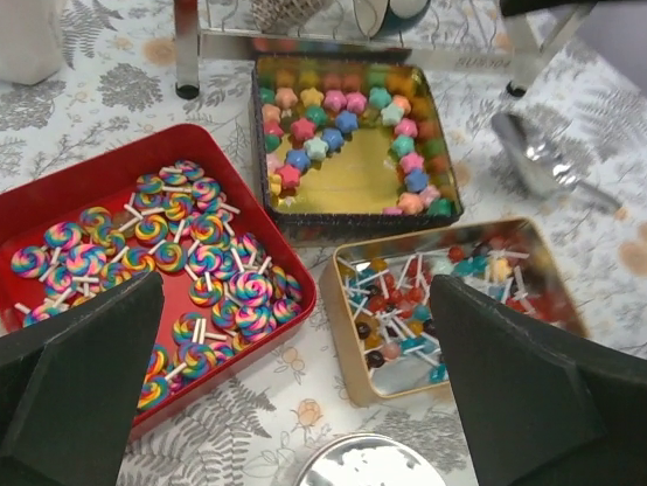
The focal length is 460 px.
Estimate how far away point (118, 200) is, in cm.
38.0
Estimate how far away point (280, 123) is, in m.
0.45
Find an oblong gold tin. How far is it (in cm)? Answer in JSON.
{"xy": [345, 331], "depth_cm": 33.9}
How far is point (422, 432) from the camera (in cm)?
34.7
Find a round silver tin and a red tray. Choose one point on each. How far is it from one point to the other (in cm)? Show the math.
Round silver tin: pixel (368, 477), depth ≈ 22.9 cm
Red tray: pixel (6, 220), depth ≈ 33.2 cm
Gap across the image ≈ 28.2 cm
Depth gap = 33.2 - 22.9 = 10.3 cm
Straight-line distance = √(gap across the image² + depth gap²) = √(28.2² + 10.3²) = 30.0 cm
